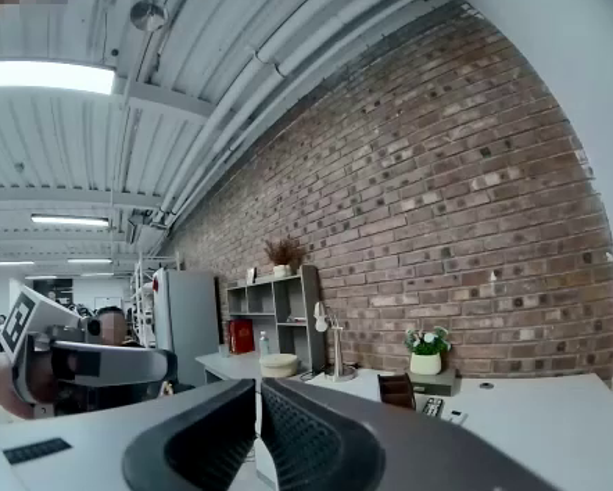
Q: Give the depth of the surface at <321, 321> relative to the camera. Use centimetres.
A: 86 cm.
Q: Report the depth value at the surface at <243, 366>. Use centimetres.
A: 116 cm.
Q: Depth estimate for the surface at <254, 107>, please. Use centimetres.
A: 142 cm.
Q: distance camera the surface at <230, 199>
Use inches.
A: 80 in.
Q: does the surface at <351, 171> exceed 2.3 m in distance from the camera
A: No.
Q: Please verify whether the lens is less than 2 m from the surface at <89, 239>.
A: No.
